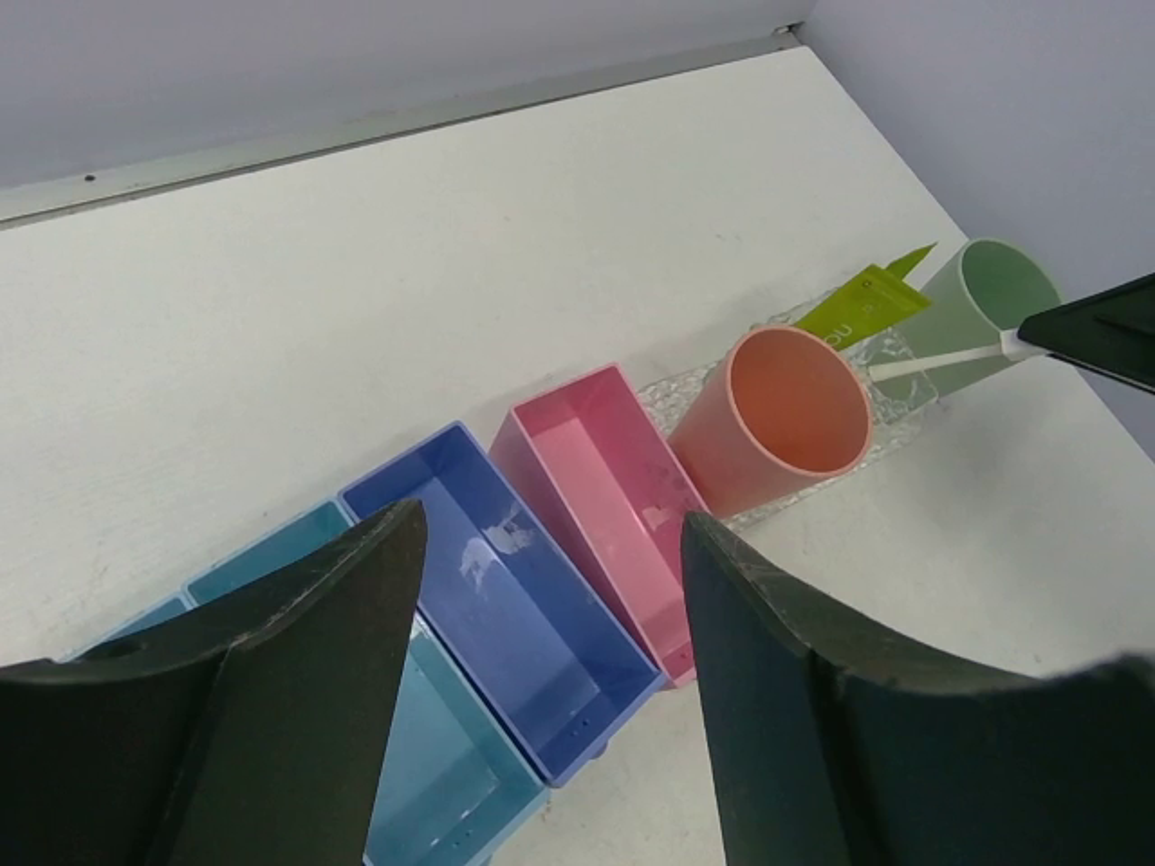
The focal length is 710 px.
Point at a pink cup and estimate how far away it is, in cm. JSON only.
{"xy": [776, 424], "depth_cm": 43.1}
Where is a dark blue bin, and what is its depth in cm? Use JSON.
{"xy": [524, 623], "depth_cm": 40.5}
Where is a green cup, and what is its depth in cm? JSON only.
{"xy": [988, 287], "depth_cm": 50.4}
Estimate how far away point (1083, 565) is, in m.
0.564
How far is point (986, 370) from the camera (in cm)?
47.8
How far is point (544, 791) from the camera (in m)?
0.304
